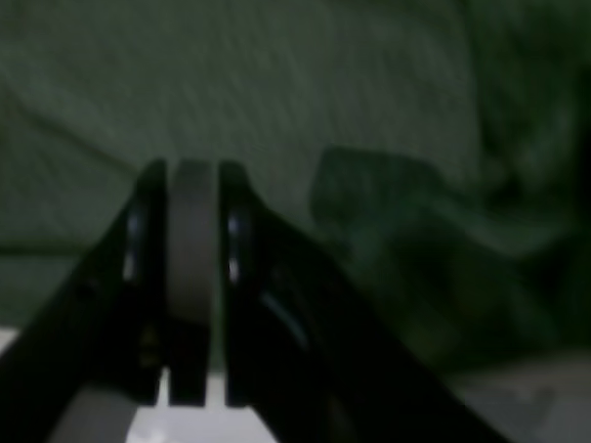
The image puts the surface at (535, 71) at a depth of 139 millimeters.
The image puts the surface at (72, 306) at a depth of 74 millimeters.
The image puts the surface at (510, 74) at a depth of 140 millimeters.
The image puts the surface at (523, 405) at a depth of 167 millimeters.
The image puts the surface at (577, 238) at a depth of 148 millimeters.
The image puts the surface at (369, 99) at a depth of 156 millimeters.
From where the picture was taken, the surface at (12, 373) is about 61 millimeters away.
